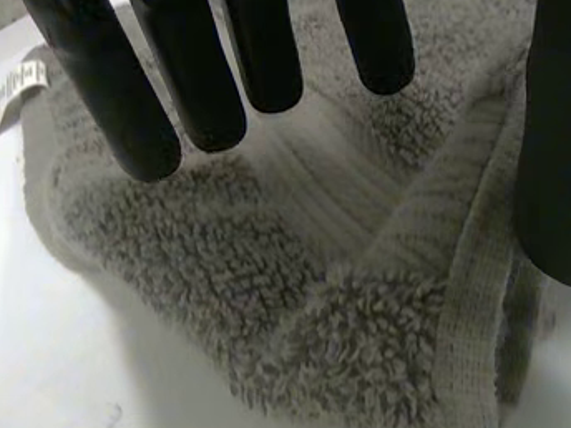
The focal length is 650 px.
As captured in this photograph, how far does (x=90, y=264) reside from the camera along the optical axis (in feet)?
0.63

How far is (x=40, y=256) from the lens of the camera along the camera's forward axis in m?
0.22

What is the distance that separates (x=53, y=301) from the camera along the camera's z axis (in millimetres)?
191

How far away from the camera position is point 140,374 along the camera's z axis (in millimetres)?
149

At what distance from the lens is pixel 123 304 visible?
173mm

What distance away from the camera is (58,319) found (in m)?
0.18

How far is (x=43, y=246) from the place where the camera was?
0.22 m
